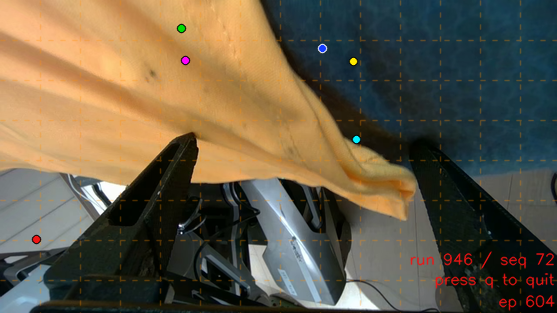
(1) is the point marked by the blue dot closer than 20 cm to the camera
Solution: yep
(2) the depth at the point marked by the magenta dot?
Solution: about 9.6 cm
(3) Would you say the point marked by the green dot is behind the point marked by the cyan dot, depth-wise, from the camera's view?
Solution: nope
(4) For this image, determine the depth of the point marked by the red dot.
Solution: about 120.4 cm
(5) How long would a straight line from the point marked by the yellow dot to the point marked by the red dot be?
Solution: about 160.7 cm
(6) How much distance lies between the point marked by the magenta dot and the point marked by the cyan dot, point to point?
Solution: about 7.0 cm
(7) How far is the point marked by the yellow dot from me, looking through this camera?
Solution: about 9.1 cm
